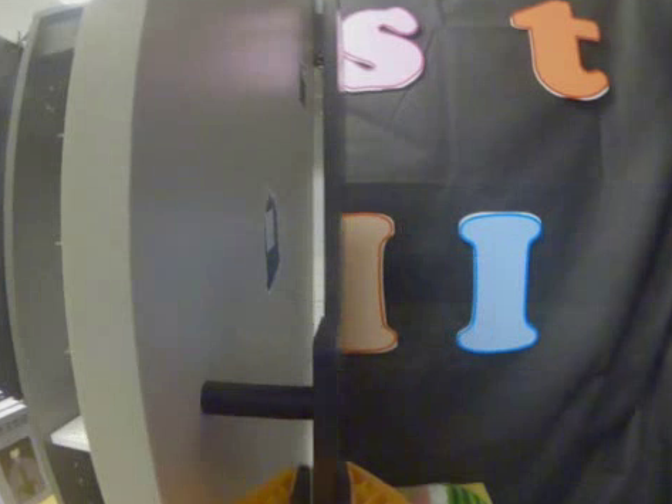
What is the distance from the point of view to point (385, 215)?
924 mm

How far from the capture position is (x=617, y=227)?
81.4 cm

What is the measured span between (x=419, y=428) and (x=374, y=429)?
102 millimetres

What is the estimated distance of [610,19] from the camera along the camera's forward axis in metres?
0.762

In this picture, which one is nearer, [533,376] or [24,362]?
[24,362]

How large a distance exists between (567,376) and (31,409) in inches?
38.02

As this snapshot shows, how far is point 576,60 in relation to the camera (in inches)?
31.53

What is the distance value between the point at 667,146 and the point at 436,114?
0.485 metres

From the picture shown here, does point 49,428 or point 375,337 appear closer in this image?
point 49,428

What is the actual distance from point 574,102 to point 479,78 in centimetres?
20.4

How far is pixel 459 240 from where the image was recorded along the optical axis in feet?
2.950

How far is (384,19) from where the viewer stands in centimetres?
88.7

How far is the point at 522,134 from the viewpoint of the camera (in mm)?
856

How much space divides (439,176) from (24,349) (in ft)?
2.577

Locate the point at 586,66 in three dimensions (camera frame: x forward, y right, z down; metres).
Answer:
(0.798, 0.517, -0.455)

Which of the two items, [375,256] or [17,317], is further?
[375,256]

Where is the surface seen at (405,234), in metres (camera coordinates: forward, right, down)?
(0.920, 0.138, -0.040)

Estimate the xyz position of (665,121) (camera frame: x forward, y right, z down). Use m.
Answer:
(0.736, 0.664, -0.319)

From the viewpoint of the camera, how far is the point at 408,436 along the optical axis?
0.947m

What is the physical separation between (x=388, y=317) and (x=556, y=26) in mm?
809

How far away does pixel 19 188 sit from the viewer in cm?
43.5
